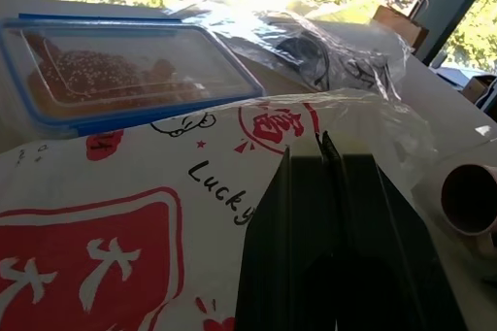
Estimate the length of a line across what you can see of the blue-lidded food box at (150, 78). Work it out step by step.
True span ~ 21.0 cm
Endpoints: (9, 78), (253, 78)
Span in pixels = 253 - 9 = 244 px
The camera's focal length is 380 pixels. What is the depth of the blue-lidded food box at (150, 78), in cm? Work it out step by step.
Distance = focal length * true span / span in pixels = 380 * 21.0 / 244 = 32.7 cm
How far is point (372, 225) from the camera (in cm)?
6.4
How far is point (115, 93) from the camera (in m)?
0.306
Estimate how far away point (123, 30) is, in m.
0.389
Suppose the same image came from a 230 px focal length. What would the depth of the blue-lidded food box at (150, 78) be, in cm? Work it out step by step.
Distance = focal length * true span / span in pixels = 230 * 21.0 / 244 = 19.8 cm
